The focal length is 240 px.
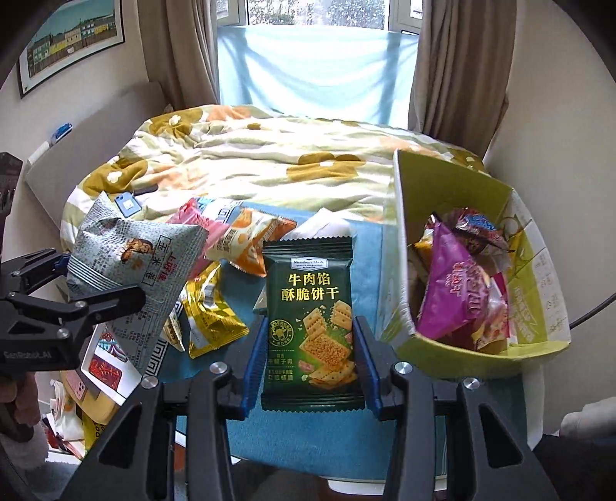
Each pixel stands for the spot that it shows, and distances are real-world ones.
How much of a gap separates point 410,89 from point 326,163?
85.5 cm

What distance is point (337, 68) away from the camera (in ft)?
3.382

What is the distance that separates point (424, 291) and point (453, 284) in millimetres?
119

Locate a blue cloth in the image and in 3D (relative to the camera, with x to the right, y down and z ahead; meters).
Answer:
(370,247), at (0.098, -0.025, 0.369)

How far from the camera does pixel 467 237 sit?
0.284m

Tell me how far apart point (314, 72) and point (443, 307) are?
57.57 inches

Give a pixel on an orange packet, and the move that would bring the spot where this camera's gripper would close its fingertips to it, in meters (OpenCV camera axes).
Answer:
[250,243], offset (-0.076, -0.062, 0.170)

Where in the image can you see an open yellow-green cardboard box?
(539,308)

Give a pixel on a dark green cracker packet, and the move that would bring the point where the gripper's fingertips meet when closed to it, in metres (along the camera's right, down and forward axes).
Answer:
[310, 320], offset (0.000, -0.007, -0.010)

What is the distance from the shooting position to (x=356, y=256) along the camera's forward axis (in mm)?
359

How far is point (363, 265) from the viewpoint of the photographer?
351 mm

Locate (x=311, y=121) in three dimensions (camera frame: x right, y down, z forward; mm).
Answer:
(12, -682, 993)

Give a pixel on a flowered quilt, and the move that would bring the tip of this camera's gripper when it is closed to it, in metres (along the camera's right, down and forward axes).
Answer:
[270,162], offset (-0.146, -0.413, 0.695)

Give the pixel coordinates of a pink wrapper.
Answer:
(193, 222)

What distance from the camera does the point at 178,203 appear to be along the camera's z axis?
706 mm

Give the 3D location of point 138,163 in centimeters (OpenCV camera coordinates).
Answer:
(-72.0, -42.0, 73.9)

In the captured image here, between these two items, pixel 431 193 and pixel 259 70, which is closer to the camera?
pixel 431 193

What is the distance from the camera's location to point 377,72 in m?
1.006

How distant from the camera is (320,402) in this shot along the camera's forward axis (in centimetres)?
10.4

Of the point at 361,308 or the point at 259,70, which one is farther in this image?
the point at 259,70

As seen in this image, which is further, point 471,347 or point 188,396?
point 471,347

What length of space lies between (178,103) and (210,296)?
153.2 cm

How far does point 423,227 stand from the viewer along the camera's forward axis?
1.228 feet
